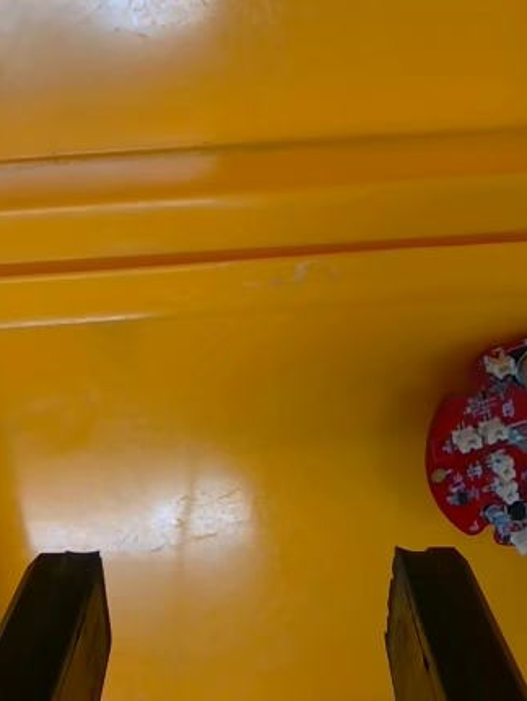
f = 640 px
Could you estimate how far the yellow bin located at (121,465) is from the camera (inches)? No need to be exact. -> 11 in
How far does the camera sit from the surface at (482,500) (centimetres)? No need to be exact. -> 26 cm
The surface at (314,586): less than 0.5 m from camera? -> yes
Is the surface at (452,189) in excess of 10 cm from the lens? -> yes
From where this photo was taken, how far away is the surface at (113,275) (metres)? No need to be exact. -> 0.17 m
